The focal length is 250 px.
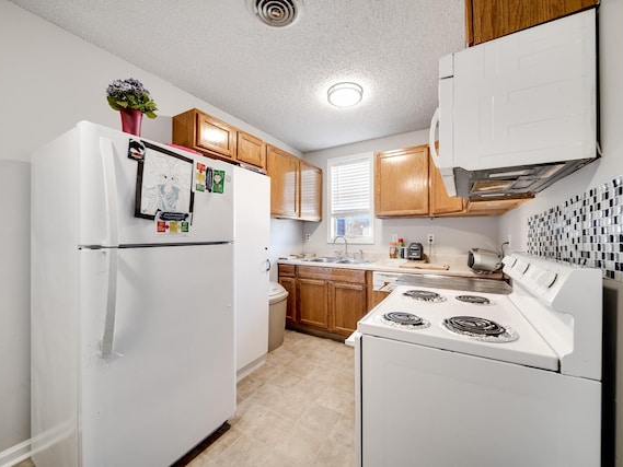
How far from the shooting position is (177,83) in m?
2.17

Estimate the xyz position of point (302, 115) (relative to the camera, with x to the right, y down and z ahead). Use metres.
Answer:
(-0.09, -1.30, 2.71)

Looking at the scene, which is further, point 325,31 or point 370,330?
point 325,31

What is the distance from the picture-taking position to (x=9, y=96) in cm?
144

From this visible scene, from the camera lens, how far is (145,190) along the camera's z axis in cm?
116

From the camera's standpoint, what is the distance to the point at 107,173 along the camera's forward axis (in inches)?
40.9

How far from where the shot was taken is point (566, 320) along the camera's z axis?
2.30 feet

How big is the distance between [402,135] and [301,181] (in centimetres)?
145

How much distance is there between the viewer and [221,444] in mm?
1489

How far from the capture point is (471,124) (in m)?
0.84

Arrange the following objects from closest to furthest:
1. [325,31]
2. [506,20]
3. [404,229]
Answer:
[506,20]
[325,31]
[404,229]

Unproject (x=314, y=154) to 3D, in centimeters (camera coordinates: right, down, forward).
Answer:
(6, -125, 388)

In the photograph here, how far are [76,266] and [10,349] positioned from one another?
96 cm

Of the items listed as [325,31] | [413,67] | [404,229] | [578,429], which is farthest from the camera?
[404,229]

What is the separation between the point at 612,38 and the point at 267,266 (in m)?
2.33

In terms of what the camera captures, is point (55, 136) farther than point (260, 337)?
No

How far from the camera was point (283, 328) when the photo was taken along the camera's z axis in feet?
9.06

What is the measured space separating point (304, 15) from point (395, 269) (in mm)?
2179

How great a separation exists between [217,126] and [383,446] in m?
2.47

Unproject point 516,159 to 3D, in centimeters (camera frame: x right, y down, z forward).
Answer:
(66, -24, 77)

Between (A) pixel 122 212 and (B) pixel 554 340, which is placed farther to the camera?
(A) pixel 122 212

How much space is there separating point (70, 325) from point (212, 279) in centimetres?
61

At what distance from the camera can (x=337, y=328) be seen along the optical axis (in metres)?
2.84
